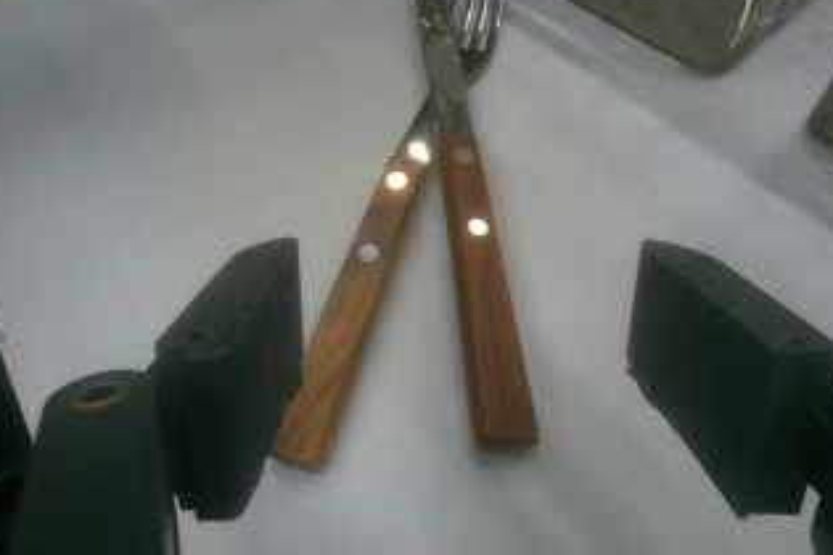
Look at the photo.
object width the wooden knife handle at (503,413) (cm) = 1.5
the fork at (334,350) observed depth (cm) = 15.7
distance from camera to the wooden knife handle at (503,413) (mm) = 141
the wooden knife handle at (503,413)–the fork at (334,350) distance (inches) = 1.9
